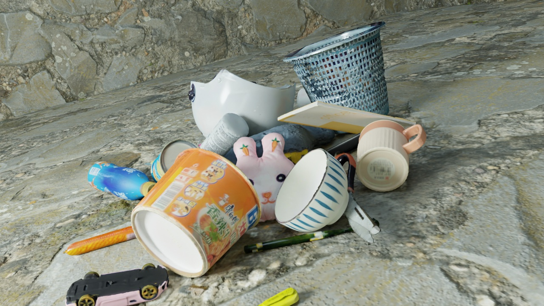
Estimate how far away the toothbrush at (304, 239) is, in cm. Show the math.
Edges: (244, 250), (351, 228)
Physical size across the line of sight ≈ 14.9 cm
Size in the image = √((351 − 244)² + (250 − 228)²) = 109 px
Focal length ≈ 390 px
Depth = focal length × physical size / size in the image = 390 × 14.9 / 109 = 53.3 cm
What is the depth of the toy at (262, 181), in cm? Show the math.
Edges: (242, 137), (275, 218)
Physical size across the line of sight ≈ 14.2 cm
Size in the image = √((275 − 242)² + (218 − 137)²) = 87 px
Depth = focal length × physical size / size in the image = 390 × 14.2 / 87 = 63.7 cm
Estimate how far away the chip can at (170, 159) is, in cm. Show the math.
Edges: (151, 176), (192, 143)
Physical size across the line of sight ≈ 9.5 cm
Size in the image = √((192 − 151)² + (176 − 143)²) = 53 px
Depth = focal length × physical size / size in the image = 390 × 9.5 / 53 = 69.9 cm
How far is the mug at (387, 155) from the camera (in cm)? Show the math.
Edges: (385, 119), (385, 192)
Physical size across the line of sight ≈ 11.6 cm
Size in the image = 192 − 119 = 73 px
Depth = focal length × physical size / size in the image = 390 × 11.6 / 73 = 62.0 cm
